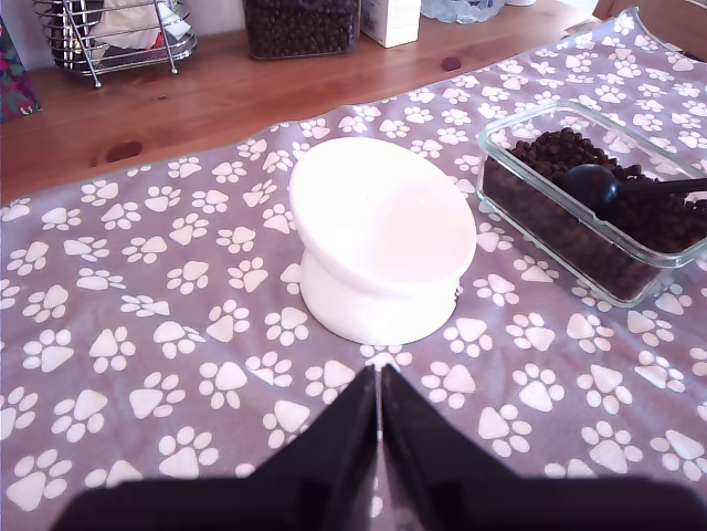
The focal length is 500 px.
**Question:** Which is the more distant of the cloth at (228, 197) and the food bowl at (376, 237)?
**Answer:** cloth

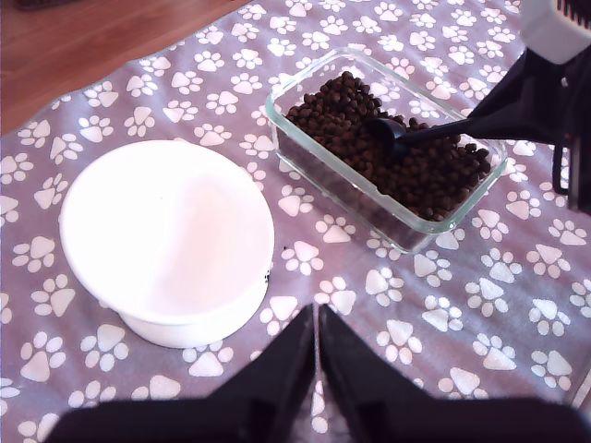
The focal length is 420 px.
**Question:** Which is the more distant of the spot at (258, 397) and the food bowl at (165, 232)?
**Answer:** food bowl at (165, 232)

